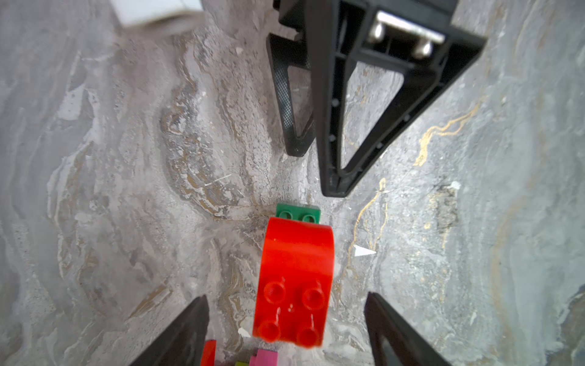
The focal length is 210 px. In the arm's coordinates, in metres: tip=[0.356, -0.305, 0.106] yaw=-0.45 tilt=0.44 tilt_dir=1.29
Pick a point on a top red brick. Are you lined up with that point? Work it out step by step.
Top red brick: at (297, 253)
Spot straight below the gripper: (287, 303)
Offset right in the picture ≈ 0.004 m
Offset up in the picture ≈ 0.023 m
Picture right, in the arm's axes = (cos(yaw), sin(yaw)) = (cos(-0.45), sin(-0.45)) = (0.900, -0.435)
Picture up, in the arm's axes = (-sin(yaw), cos(yaw)) = (0.435, 0.900)
Move = offset right × picture right + offset up × picture up = 0.004 × (0.900, -0.435) + 0.023 × (0.435, 0.900) = (0.014, 0.019) m
Goal = tip + move = (0.356, -0.305) + (0.014, 0.019) = (0.370, -0.286) m
Length of the move = √(0.014² + 0.019²) = 0.024 m
Lined up (within 0.02 m)? 0.024 ≥ 0.02, so no
